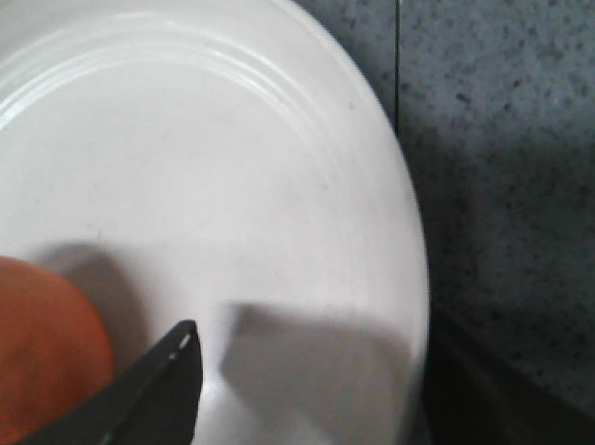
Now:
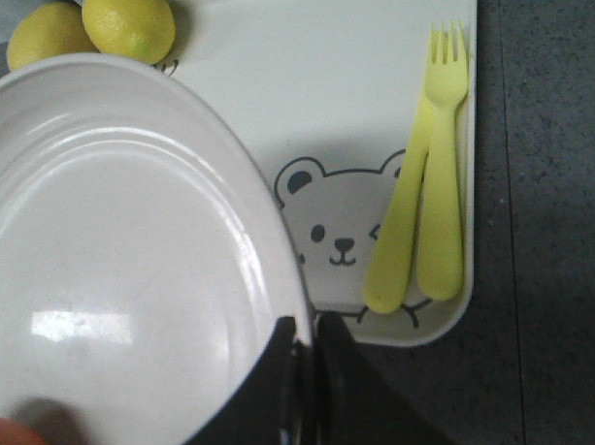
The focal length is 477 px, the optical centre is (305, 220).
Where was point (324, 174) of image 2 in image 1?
out of view
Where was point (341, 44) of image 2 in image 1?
out of view
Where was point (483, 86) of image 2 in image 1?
out of view
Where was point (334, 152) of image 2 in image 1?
out of view
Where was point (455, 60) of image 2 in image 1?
out of view
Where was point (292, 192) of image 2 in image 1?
out of view
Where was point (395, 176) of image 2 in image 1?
out of view
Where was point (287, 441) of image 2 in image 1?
on the gripper
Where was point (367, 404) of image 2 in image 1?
on the gripper
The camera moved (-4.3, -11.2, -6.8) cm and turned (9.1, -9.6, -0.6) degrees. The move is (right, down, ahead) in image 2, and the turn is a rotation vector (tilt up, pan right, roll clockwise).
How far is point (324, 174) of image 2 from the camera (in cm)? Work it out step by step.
Same point in image 1: out of view, so can't triangulate
Estimated depth ≈ 29.6 cm
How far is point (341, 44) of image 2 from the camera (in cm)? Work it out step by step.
Same point in image 1: out of view, so can't triangulate
Estimated depth ≈ 32.8 cm
